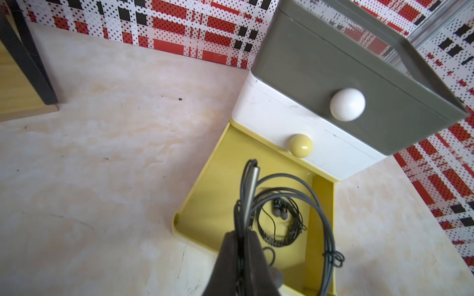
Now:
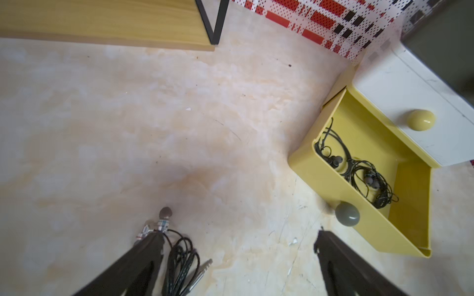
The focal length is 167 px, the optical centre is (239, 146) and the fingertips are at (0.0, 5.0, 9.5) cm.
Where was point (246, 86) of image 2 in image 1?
[112, 145]
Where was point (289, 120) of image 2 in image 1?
[178, 170]
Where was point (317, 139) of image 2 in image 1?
[179, 209]
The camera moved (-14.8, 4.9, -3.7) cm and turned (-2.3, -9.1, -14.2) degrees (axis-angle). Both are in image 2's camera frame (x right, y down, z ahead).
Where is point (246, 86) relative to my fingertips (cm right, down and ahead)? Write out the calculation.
In image 1: (112, 145)
Lens distortion: small
Corrected for the turn = (112, 145) rotated by (2.3, 9.1, 14.2) degrees = (153, 114)
Shift in x = 153 − 246 = -93 px
Pixels from centre = 153 − 239 = -86 px
Depth = (focal length × move right − pixels from centre × move ahead) / shift = (167 × (-14.8) − (-86) × (-3.7)) / (-93) = (-2471.6 − 318.2) / (-93) = -2789.8 / (-93) = 30.0 cm
Right of the camera ≈ 1.4 cm
Down from the camera ≈ -10.0 cm
From the fingertips = (right, down, depth) − fingertips = (1.4, -10.0, 30.0) − (0.0, 5.0, 9.5) = (1.4, -15.0, 20.5) cm
Would closing now pinch that exact spot? no
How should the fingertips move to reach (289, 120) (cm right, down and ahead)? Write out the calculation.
In image 1: (178, 170)
Lens distortion: small
Corrected for the turn = (178, 170) rotated by (2.3, 9.1, 14.2) degrees = (204, 151)
Shift in x = 204 − 289 = -85 px
Pixels from centre = 204 − 239 = -35 px
Depth = (focal length × move right − pixels from centre × move ahead) / shift = (167 × (-14.8) − (-35) × (-3.7)) / (-85) = (-2471.6 − 129.5) / (-85) = -2601.1 / (-85) = 30.6 cm
Right of the camera ≈ 9.3 cm
Down from the camera ≈ -4.4 cm
From the fingertips = (right, down, depth) − fingertips = (9.3, -4.4, 30.6) − (0.0, 5.0, 9.5) = (9.3, -9.4, 21.1) cm
Would closing now pinch that exact spot? no
